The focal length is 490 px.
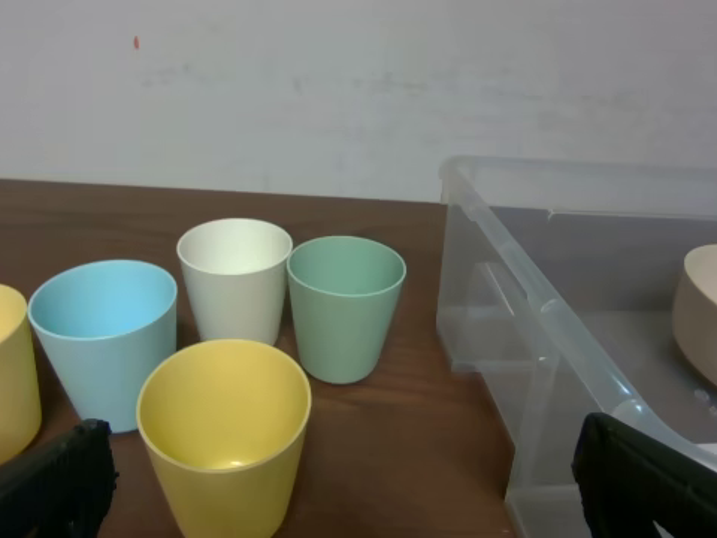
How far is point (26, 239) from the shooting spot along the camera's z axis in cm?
46.3

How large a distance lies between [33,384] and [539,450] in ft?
0.892

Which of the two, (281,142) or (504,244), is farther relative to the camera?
(281,142)

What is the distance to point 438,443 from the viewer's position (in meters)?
0.306

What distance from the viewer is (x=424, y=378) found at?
1.162ft

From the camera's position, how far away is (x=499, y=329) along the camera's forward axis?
280 mm

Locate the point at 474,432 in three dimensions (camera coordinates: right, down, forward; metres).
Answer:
(0.074, 0.106, 0.316)

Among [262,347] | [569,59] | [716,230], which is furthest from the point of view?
[569,59]

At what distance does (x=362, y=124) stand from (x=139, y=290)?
0.356 metres

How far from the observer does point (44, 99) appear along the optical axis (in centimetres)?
52.9

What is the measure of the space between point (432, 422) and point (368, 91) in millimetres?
377

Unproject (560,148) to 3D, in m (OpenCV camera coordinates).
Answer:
(0.243, -0.145, 0.595)

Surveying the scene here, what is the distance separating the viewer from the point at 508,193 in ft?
1.209

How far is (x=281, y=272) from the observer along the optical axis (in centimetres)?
31.9

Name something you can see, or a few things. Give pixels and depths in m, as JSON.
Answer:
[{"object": "plain whitish wall", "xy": [300, 75], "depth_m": 0.533}]

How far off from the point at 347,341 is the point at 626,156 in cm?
48.2

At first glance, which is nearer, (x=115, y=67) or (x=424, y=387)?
(x=424, y=387)

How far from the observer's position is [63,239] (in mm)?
469
